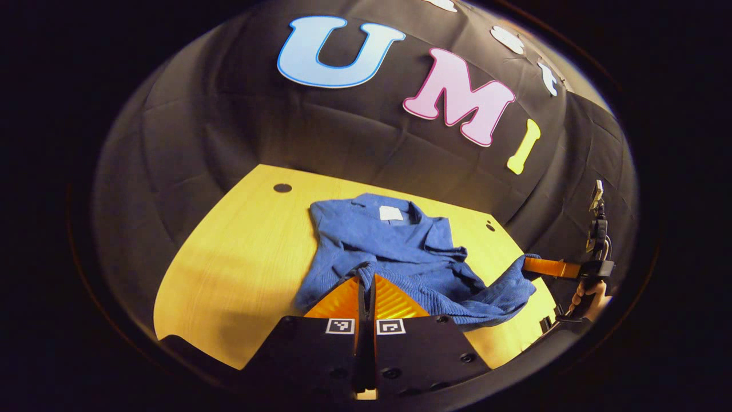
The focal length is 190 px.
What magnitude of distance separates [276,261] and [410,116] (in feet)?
1.783

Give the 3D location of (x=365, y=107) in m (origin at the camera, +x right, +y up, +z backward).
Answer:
(-0.004, 0.329, -0.447)

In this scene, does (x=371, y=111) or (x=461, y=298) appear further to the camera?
(x=371, y=111)

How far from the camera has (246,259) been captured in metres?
0.284

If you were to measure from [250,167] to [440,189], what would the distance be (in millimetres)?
741

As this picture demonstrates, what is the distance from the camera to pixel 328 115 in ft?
1.507

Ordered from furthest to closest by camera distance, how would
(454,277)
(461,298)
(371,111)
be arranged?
(371,111), (454,277), (461,298)

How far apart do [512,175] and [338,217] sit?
2.431ft

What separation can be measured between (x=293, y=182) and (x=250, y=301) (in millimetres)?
426

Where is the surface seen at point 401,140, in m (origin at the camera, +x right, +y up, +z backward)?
(0.109, 0.245, -0.528)

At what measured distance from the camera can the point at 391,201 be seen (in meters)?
0.576

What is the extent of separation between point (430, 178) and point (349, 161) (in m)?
0.303

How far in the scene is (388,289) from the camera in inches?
4.57

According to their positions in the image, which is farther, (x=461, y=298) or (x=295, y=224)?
(x=295, y=224)

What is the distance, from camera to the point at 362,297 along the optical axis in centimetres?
10.6

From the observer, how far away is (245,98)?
14.39 inches

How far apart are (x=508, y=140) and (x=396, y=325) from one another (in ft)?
2.423

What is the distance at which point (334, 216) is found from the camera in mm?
397

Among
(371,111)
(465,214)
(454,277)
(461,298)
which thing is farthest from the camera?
(465,214)

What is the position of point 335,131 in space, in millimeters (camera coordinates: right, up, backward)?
(-92, 268, -501)

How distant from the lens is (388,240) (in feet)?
1.302

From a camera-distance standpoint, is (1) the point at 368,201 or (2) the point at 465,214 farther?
(2) the point at 465,214

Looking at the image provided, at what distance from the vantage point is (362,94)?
41.3cm
